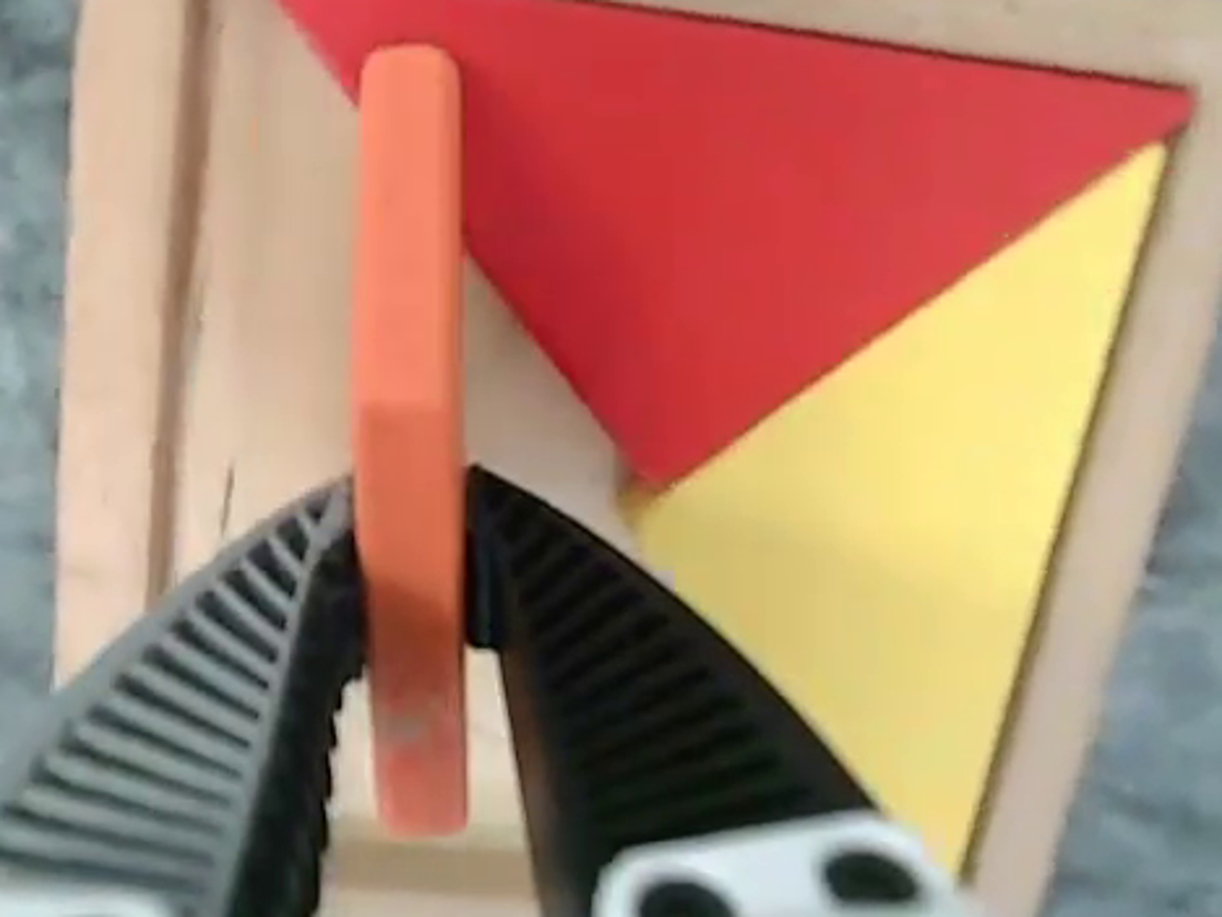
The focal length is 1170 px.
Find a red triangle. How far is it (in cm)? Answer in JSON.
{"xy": [720, 178], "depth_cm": 12.1}
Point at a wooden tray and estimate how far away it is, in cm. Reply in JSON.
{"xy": [121, 259], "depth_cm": 11.8}
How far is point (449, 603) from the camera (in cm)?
10.8
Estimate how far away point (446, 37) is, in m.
0.115
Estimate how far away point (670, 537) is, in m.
0.132
